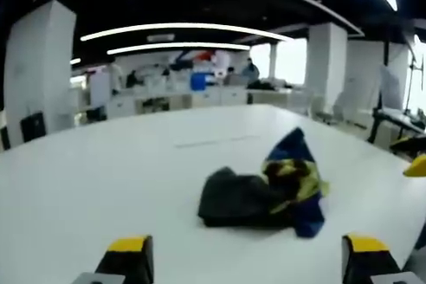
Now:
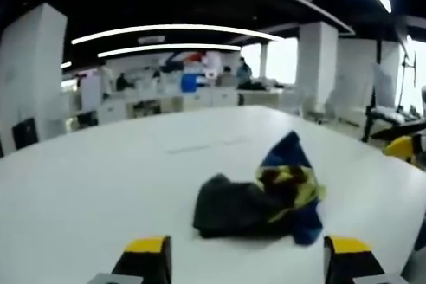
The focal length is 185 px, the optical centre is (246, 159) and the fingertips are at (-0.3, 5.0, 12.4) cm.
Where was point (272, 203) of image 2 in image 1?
[275, 195]
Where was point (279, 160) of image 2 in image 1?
[284, 154]
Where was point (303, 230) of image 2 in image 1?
[305, 223]
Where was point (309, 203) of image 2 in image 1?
[311, 196]
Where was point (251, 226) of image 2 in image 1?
[254, 216]
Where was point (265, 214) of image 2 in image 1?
[268, 205]
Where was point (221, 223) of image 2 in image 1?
[225, 213]
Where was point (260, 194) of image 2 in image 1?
[263, 186]
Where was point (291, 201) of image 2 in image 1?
[293, 193]
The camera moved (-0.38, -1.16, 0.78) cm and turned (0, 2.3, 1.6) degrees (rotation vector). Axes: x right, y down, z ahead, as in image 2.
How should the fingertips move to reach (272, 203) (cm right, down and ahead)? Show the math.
In image 1: (275, 195)
Lens distortion: small
Without the rotation = (275, 195) rotated by (0, -2.3, -1.6) degrees = (268, 194)
Parallax in y = 194 - 203 = -9 px, too small to triangulate
Depth by eye ≈ 25.0 cm
Right of the camera ≈ 3.7 cm
Down from the camera ≈ 6.1 cm
From the fingertips = (right, down, depth) - fingertips = (3.7, 6.1, 25.0) - (-0.3, 5.0, 12.4) = (4.0, 1.1, 12.6) cm
Between the fingers? no
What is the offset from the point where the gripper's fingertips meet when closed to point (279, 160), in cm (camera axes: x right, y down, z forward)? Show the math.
In image 1: (284, 154)
Lens distortion: small
Without the rotation = (284, 154) rotated by (0, -2.3, -1.6) degrees = (276, 153)
Parallax in y = 153 - 160 = -7 px, too small to triangulate
Depth by eye ≈ 31.7 cm
Right of the camera = (x - centre x) · depth / focal length = (279 - 246) · 31.7 / 185 = 5.7 cm
Down from the camera = (y - centre y) · depth / focal length = (160 - 159) · 31.7 / 185 = 0.2 cm
From the fingertips = (right, down, depth) - fingertips = (5.7, 0.2, 31.7) - (-0.3, 5.0, 12.4) = (6.0, -4.8, 19.3) cm
Between the fingers? no
